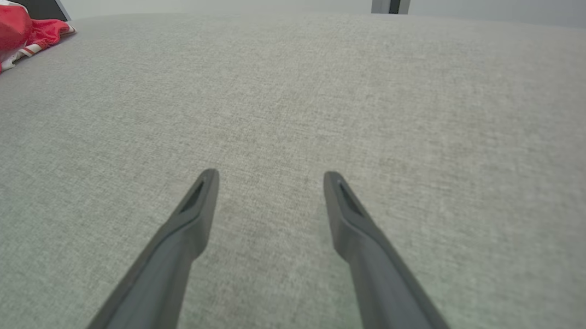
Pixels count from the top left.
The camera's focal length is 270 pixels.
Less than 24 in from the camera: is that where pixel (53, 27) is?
yes
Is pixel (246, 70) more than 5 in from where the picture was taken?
yes
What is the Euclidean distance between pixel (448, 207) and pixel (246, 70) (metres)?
about 0.163 m
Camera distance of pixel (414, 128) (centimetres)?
about 14.5 cm
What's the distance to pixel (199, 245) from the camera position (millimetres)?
about 82 mm
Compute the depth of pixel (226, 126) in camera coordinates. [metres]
about 0.161 m
